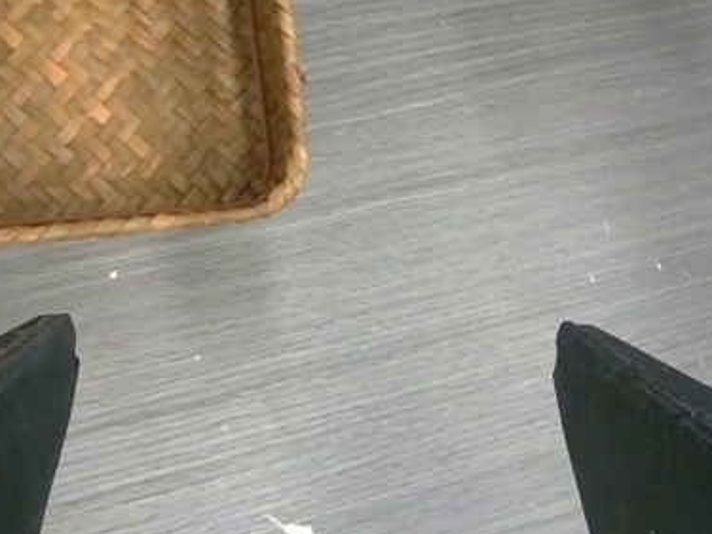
[request] Need depth of the point at (164, 253) from the camera. Tell me briefly.
[reply] Close to 31.6 centimeters.
[request] How far away does the point at (450, 267) sit from the point where this was shot? Tell me briefly.
[reply] About 34.9 centimeters from the camera.
[request] How far from the camera would you say the point at (340, 206) is? Tell me briefly.
[reply] That's 33.5 centimeters.
